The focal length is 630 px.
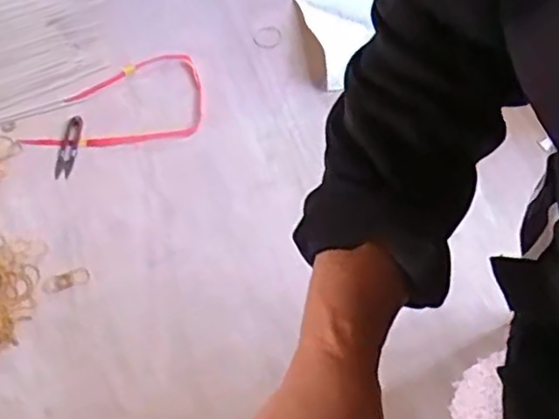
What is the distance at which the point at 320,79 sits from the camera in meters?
0.98

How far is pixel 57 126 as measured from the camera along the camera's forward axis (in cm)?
96.2

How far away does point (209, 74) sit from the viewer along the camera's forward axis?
100.3cm

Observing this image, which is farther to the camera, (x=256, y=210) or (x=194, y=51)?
(x=194, y=51)

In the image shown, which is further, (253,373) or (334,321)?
(253,373)

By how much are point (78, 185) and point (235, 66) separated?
0.31m

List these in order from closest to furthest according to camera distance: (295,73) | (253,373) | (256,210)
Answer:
(253,373) < (256,210) < (295,73)

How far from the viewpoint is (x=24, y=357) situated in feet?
2.52

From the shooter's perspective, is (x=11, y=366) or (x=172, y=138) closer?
(x=11, y=366)

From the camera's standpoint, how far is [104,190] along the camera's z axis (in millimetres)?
874

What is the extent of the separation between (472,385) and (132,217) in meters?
0.51

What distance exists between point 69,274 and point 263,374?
0.934ft

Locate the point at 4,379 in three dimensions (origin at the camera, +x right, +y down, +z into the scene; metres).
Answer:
(-0.316, 0.196, 0.753)

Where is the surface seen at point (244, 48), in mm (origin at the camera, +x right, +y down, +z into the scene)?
(-55, -263, 1036)

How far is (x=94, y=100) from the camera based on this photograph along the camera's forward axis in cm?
98.4

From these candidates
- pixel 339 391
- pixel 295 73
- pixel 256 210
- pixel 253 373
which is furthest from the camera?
pixel 295 73

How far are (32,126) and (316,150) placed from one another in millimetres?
425

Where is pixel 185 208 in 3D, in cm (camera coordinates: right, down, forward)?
(-12.2, -0.1, 84.8)

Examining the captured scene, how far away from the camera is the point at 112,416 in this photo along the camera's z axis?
2.380 feet

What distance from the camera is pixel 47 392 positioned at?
0.75 metres

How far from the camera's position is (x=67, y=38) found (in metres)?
1.04

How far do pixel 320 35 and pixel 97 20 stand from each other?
37.2 centimetres

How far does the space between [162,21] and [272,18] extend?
0.601ft
